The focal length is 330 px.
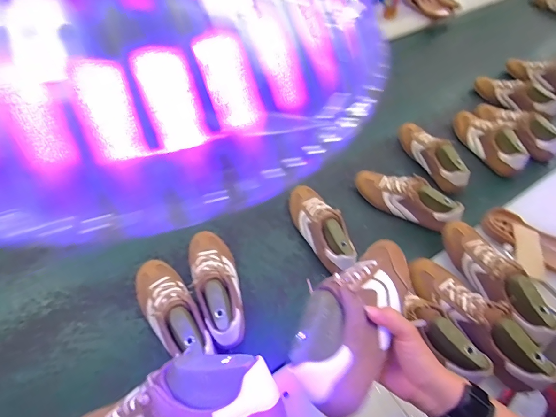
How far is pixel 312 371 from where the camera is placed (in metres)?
0.334

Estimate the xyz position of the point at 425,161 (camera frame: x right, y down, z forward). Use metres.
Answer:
(0.434, -0.138, 0.937)

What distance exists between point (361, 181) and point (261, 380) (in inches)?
26.81

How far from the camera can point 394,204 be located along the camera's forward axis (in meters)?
0.846

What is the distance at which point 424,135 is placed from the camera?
96.3 centimetres

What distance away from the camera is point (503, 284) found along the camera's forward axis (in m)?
0.579

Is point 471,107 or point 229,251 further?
point 471,107

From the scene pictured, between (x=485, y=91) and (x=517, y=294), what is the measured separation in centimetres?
94.5

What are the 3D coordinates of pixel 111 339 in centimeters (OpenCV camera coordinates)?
(-33.5, 26.5, 67.3)

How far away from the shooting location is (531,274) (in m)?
0.682

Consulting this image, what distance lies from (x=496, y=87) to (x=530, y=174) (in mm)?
444

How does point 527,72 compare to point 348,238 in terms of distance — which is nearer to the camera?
point 348,238

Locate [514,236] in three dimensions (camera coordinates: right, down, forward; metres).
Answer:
(0.545, 0.064, 0.726)

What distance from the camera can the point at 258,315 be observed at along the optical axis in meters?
0.723

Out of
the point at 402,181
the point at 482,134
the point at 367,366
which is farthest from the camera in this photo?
the point at 482,134

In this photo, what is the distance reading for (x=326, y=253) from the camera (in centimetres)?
73.9

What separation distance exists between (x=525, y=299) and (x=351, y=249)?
0.322 m

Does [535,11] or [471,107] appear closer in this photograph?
[471,107]

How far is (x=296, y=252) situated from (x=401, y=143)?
20.00 inches

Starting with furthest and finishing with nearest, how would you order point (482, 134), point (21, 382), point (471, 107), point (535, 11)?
point (535, 11) → point (471, 107) → point (482, 134) → point (21, 382)

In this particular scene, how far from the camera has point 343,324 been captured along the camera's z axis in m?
0.380

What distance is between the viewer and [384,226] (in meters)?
0.853

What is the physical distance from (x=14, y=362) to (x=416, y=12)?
202.5cm
